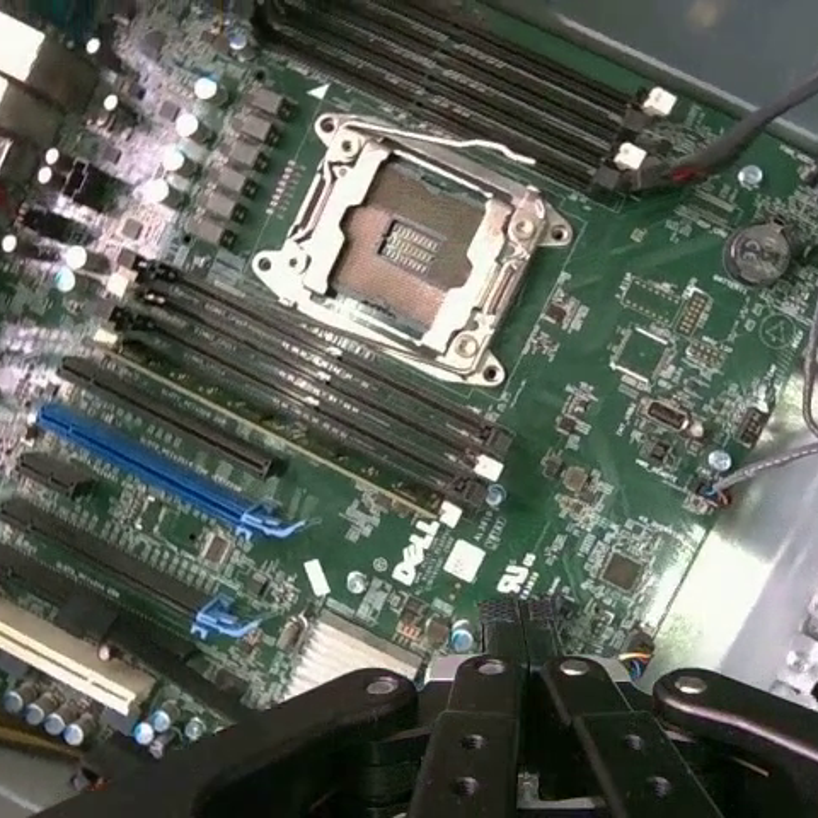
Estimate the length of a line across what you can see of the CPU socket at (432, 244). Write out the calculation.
Physical size ~ 8.4 cm
Opposite edges: (312, 188), (518, 285)
Size in the image = sqrt((518 - 312)**2 + (285 - 188)**2) = 228 px
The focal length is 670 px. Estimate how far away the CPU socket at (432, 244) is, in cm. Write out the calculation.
Distance from the camera = focal length * physical size / size in the image = 670 * 8.4 / 228 = 24.7 cm
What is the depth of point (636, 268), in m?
0.242
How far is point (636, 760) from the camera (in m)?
0.080
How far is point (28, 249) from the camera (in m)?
0.254
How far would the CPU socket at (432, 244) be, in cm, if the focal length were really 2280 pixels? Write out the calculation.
Distance from the camera = focal length * physical size / size in the image = 2280 * 8.4 / 228 = 84.0 cm
